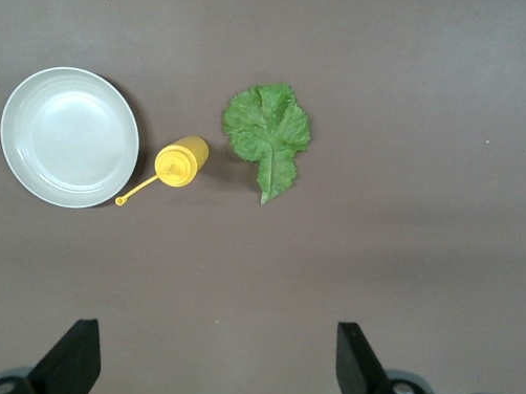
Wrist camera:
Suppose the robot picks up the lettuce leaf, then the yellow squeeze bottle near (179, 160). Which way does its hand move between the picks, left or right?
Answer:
left
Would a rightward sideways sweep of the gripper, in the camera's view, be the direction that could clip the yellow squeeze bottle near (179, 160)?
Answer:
no
